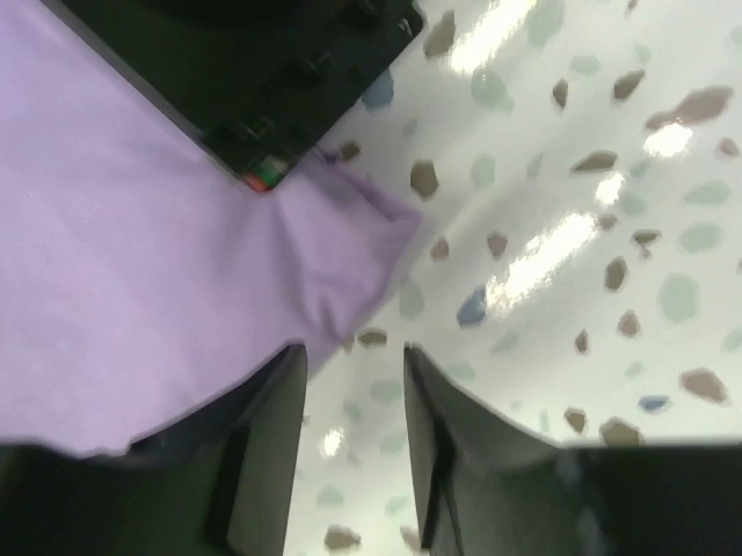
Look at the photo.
Question: what's the forward distance to the purple fabric @ 155,277 from the fingertips along the gripper's pointing direction
Give it in cm.
Answer: 5.9

Question: Is the purple fabric @ 155,277 leftwards compared to the claw? Answer yes or no.
Answer: Yes.

